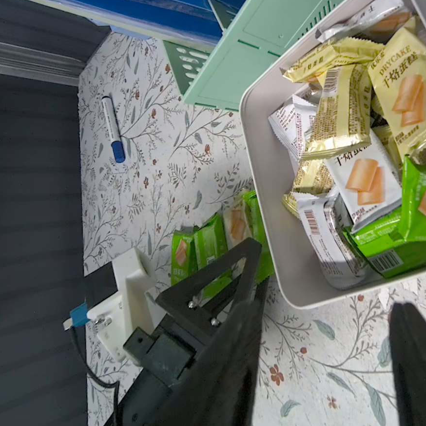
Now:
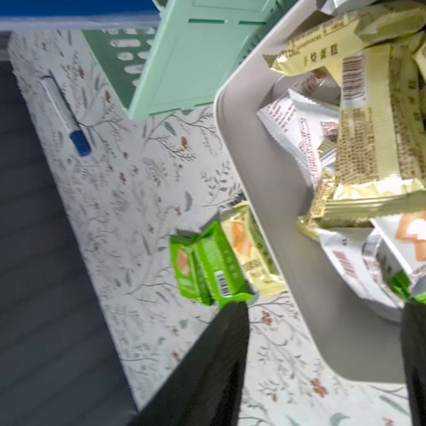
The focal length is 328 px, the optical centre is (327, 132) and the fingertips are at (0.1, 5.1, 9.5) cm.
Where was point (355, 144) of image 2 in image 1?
[325, 116]
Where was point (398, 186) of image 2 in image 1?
[347, 140]
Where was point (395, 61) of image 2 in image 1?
[357, 72]
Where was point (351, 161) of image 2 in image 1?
[321, 125]
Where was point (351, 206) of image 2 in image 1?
[318, 155]
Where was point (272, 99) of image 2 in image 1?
[280, 107]
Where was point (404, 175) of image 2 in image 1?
[350, 131]
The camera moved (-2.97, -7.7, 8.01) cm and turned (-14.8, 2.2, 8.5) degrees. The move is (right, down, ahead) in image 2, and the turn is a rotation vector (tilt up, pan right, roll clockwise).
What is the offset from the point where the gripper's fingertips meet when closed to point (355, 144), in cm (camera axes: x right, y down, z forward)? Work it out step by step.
In image 1: (325, 116)
Lens distortion: small
Without the rotation = (325, 116) rotated by (14.8, -2.2, -8.5) degrees = (303, 30)
Shift in y = 30 − 144 = -114 px
Pixels from centre = 30 − 132 = -102 px
Depth = (focal length × move down − pixels from centre × move ahead) ÷ shift = (328 × (-7.7) − (-102) × 8.01) ÷ (-114) = (-2525.6 − (-817.02)) ÷ (-114) = -1708.58 ÷ (-114) = 15.0 cm
Right of the camera = (x − centre x) × depth ÷ focal length = (355 − 327) × 15.0 ÷ 328 = 1.3 cm
Down from the camera = (y − centre y) × depth ÷ focal length = (144 − 132) × 15.0 ÷ 328 = 0.5 cm
Offset = (right, down, depth) − fingertips = (1.3, 0.5, 15.0) − (0.1, 5.1, 9.5) = (1.2, -4.6, 5.5) cm
Between the fingers? no
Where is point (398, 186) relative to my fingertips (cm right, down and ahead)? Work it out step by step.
In image 1: (347, 140)
Lens distortion: small
Without the rotation = (347, 140) rotated by (14.8, -2.2, -8.5) degrees = (329, 52)
Shift in y = 52 − 186 = -134 px
Pixels from centre = 52 − 132 = -80 px
Depth = (focal length × move down − pixels from centre × move ahead) ÷ shift = (328 × (-7.7) − (-80) × 8.01) ÷ (-134) = (-2525.6 − (-640.8)) ÷ (-134) = -1884.8 ÷ (-134) = 14.1 cm
Right of the camera = (x − centre x) × depth ÷ focal length = (398 − 327) × 14.1 ÷ 328 = 3.1 cm
Down from the camera = (y − centre y) × depth ÷ focal length = (186 − 132) × 14.1 ÷ 328 = 2.3 cm
Offset = (right, down, depth) − fingertips = (3.1, 2.3, 14.1) − (0.1, 5.1, 9.5) = (3.0, -2.8, 4.6) cm
Between the fingers? no
